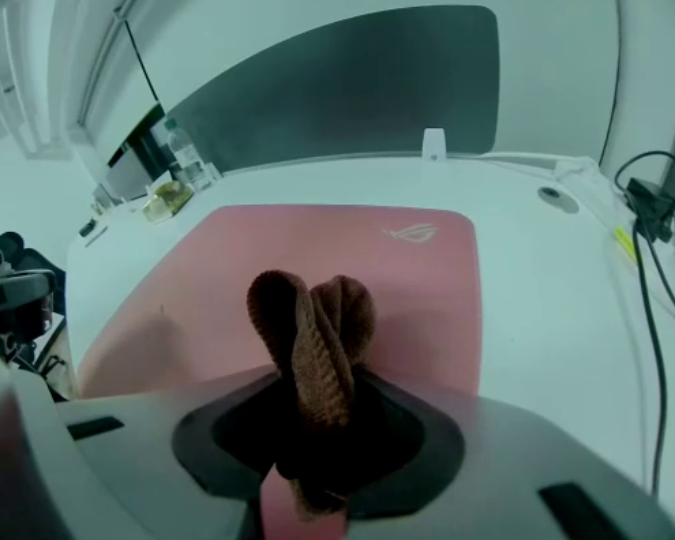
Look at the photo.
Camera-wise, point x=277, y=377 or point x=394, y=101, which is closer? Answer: point x=277, y=377
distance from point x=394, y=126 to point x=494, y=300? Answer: about 12.8 inches
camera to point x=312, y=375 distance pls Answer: about 2.9 inches
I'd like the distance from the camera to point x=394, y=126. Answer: about 12.4 inches
